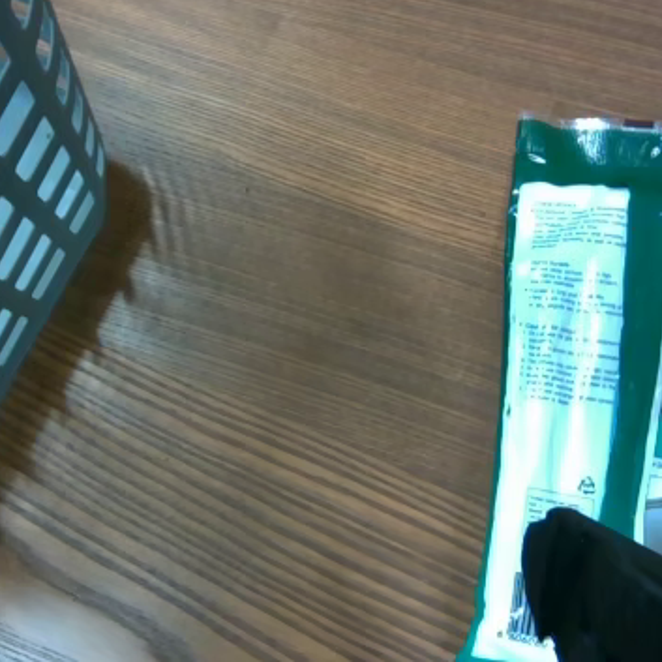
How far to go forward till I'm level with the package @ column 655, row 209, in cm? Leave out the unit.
22.7

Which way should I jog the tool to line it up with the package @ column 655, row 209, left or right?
right

